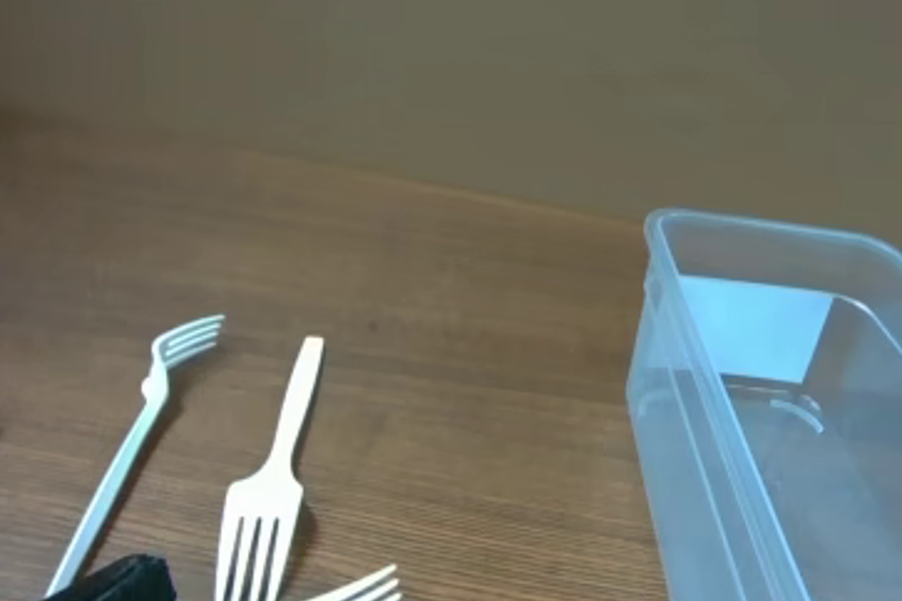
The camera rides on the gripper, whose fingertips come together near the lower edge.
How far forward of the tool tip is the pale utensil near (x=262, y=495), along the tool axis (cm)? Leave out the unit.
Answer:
18.1
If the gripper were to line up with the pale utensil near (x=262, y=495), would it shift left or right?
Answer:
left
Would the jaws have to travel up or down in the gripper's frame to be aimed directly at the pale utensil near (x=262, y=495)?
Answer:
down
